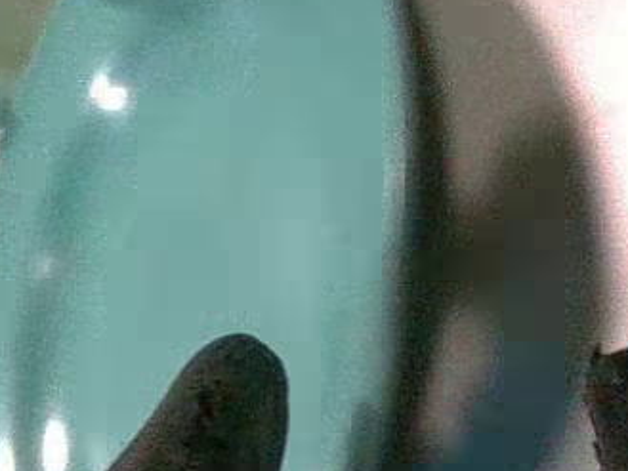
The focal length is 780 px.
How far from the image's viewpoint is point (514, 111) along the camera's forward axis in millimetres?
129

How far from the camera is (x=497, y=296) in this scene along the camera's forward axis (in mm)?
122

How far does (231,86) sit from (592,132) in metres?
0.103

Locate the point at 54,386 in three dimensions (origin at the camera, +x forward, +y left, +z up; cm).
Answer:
(24.8, 8.1, -4.8)

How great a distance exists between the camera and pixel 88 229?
24.7 centimetres

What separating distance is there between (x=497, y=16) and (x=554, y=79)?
19mm

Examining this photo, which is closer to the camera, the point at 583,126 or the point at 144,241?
the point at 583,126

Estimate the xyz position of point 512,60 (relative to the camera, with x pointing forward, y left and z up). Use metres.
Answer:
(0.132, -0.034, 0.030)

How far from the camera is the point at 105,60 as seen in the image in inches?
9.36

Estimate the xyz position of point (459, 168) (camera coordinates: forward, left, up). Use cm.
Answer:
(13.5, -2.5, 1.2)

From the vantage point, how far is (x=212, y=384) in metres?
0.083

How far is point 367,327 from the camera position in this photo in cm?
11.2

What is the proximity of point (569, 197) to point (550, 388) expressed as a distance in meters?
0.029

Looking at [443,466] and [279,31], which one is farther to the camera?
[279,31]

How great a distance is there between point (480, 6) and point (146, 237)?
11.9cm

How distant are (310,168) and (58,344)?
0.132 meters

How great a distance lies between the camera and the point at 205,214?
199 millimetres

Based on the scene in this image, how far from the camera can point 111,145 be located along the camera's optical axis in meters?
0.244

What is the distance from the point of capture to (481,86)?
13.5 centimetres

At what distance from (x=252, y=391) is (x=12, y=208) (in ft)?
0.693

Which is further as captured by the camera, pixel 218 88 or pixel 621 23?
pixel 218 88
